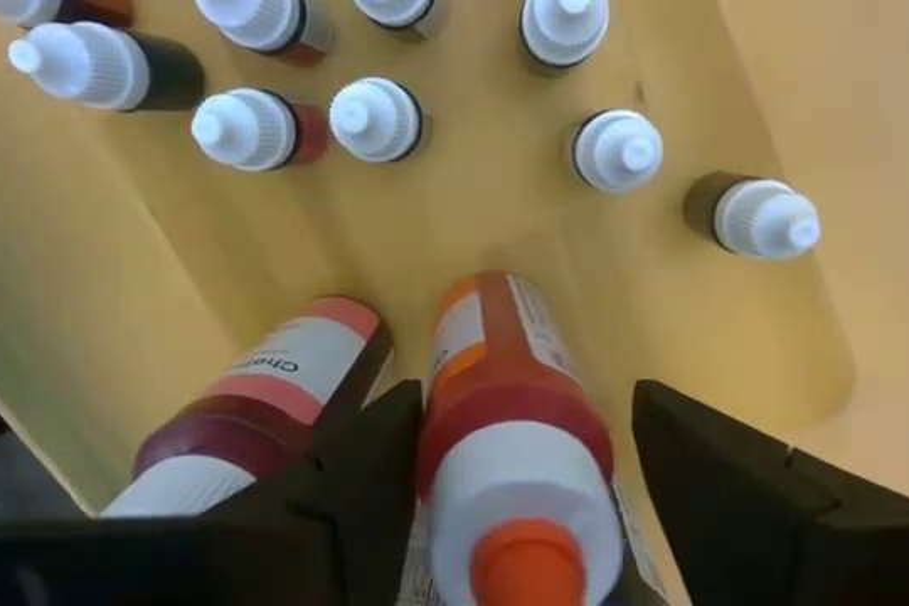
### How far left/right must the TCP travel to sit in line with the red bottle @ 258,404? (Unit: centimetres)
5.3 cm to the left, approximately.

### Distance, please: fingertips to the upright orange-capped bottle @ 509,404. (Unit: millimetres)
26 mm, roughly.

